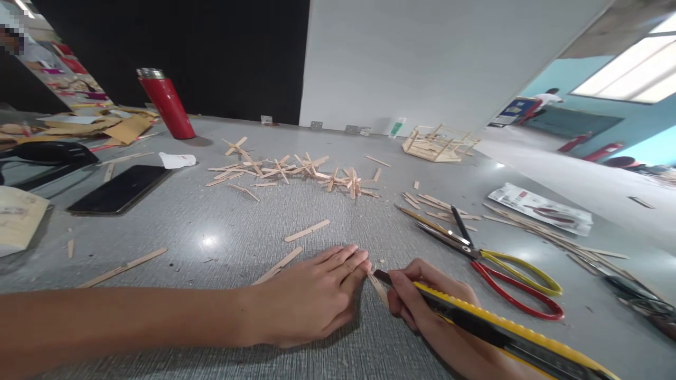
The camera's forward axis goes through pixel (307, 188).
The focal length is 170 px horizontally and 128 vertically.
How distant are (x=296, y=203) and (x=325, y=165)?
0.672 ft

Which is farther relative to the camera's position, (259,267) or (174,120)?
(174,120)

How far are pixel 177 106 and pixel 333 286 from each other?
641mm

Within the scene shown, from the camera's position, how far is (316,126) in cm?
74.5

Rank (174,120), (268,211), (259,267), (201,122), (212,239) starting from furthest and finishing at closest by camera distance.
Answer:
(201,122) > (174,120) > (268,211) > (212,239) > (259,267)

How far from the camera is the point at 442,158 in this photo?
0.59 meters

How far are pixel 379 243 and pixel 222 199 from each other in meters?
0.31

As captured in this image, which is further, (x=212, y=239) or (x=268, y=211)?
(x=268, y=211)

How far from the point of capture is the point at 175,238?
261 millimetres

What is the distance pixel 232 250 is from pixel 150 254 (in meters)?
0.11

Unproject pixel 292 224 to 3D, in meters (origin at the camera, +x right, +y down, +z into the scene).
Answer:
(-0.026, 0.085, 0.303)

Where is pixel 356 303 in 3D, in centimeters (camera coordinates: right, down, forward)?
(6.1, 18.9, 21.1)

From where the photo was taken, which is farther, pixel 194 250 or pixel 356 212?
pixel 356 212

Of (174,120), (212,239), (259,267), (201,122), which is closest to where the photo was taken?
(259,267)

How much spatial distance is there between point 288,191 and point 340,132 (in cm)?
52.8

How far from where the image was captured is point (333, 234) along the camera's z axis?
29.4cm

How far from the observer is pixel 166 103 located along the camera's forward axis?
44.3 centimetres

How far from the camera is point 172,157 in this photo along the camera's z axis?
15.62 inches

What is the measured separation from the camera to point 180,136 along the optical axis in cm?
52.5

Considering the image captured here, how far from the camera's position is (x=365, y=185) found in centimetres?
42.8

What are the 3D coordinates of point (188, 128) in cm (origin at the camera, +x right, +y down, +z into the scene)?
(-36.3, -24.3, 52.2)

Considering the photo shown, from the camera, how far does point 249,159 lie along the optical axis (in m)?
0.41

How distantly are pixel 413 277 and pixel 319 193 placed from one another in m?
0.24
